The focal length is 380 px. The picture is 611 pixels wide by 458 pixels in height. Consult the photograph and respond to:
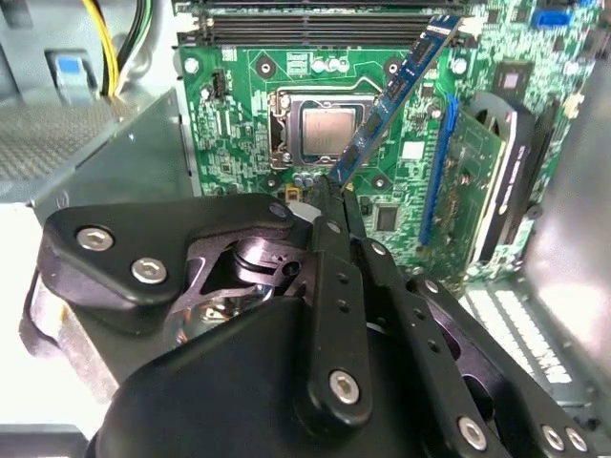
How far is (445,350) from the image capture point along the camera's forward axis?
8.7 cm

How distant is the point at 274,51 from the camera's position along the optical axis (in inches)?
8.54

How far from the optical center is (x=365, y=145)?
0.564 ft

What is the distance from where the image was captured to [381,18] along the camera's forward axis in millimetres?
207

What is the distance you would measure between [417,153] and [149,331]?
218 millimetres

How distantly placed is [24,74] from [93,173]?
0.151 meters

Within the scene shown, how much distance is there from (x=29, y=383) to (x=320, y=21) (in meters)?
0.221

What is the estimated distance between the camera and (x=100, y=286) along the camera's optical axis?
6.8 centimetres

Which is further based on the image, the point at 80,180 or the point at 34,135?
the point at 34,135

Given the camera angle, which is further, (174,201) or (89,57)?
(89,57)

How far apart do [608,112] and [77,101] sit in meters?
0.302

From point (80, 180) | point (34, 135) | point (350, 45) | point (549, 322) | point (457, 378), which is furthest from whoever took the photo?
point (549, 322)

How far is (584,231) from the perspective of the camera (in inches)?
9.25

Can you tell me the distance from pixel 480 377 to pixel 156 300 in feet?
0.278

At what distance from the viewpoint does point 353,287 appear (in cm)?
9.4

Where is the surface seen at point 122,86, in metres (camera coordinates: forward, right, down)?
(0.218, -0.106, -0.081)

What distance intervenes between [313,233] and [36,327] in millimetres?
78

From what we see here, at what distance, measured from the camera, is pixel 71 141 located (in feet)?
0.508

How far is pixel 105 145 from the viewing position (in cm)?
15.2

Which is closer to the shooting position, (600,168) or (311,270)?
(311,270)

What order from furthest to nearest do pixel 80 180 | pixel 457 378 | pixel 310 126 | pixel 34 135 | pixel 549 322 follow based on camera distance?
pixel 549 322
pixel 310 126
pixel 34 135
pixel 80 180
pixel 457 378

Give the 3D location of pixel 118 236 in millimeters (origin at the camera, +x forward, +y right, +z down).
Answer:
(77, -38, 2)

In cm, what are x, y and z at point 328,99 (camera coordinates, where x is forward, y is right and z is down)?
(22.7, 1.5, -7.6)
